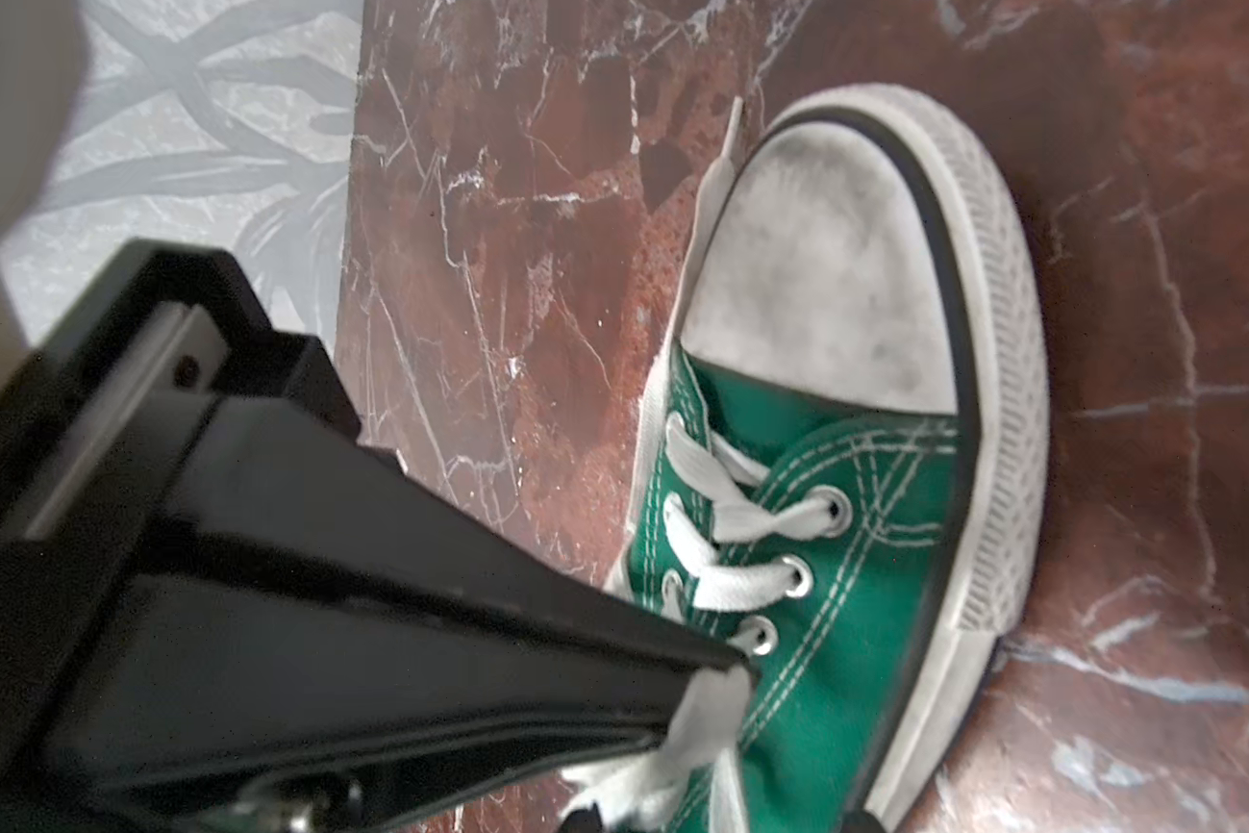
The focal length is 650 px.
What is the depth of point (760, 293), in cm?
13.3
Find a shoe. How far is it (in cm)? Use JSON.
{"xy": [834, 517], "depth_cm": 12.8}
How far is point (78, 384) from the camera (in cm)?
8.8
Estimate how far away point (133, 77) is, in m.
0.51
